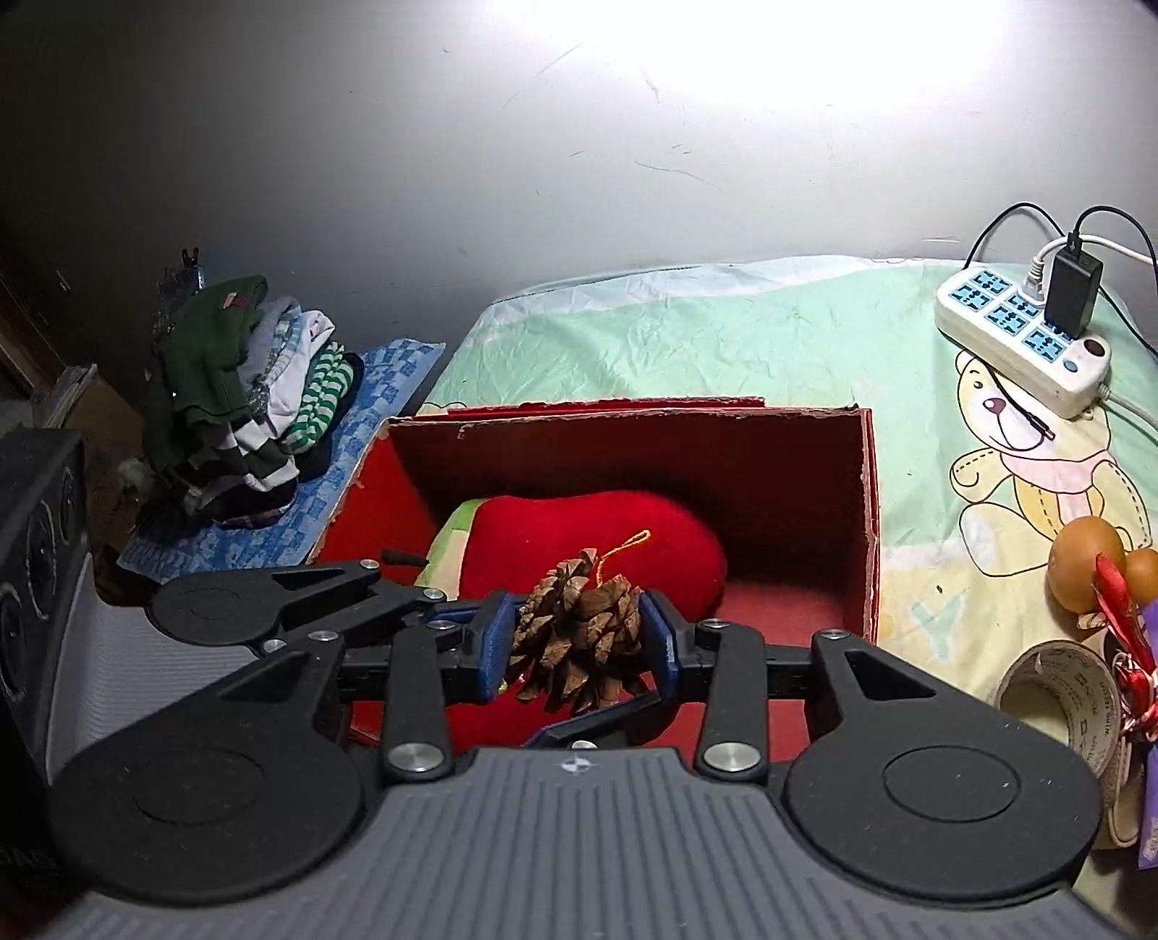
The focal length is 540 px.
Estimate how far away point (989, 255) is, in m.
0.417
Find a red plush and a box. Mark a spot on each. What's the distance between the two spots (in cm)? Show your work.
Red plush: at (520, 540), depth ~ 27.8 cm
Box: at (782, 481), depth ~ 28.0 cm
Gap across the image ~ 14.4 cm
Depth gap = 28.0 - 27.8 = 0.2 cm
Total distance = sqrt(gap across the image**2 + depth gap**2) = sqrt(14.4**2 + 0.2**2) = 14.4 cm
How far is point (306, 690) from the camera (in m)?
0.070
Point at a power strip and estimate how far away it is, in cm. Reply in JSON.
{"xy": [983, 312], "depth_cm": 35.1}
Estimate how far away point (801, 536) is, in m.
0.313
